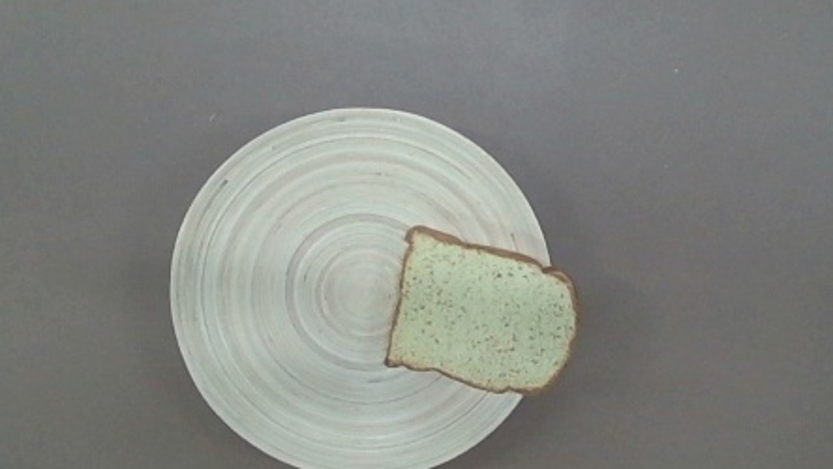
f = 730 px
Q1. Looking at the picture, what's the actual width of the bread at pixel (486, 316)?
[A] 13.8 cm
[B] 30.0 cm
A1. [A]

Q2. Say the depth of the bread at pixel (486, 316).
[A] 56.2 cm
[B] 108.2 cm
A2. [A]

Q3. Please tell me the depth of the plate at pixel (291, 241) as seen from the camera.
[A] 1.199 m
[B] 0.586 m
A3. [B]

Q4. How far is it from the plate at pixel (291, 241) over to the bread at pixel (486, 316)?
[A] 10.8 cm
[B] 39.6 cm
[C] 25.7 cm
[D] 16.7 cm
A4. [D]

